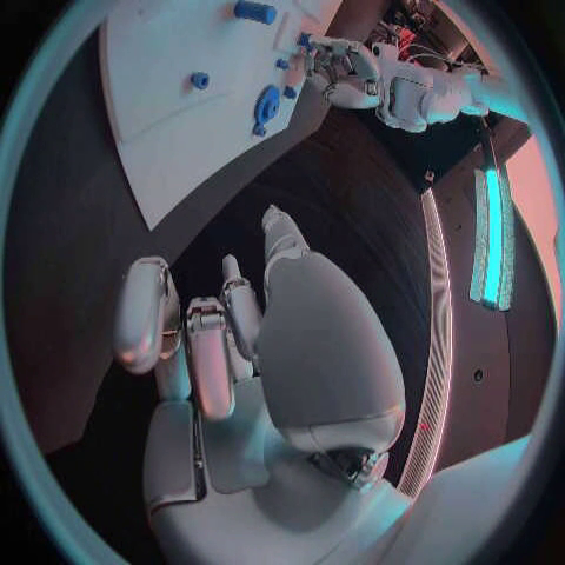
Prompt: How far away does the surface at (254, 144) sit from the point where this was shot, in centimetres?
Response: 28.6 cm

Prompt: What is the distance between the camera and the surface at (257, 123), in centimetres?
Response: 23.6 cm

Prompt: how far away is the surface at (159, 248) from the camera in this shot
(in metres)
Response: 0.217 m

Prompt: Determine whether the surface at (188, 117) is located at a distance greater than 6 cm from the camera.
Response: Yes

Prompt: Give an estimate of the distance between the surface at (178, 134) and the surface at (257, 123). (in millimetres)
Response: 167 mm

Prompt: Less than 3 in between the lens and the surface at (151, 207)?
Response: No

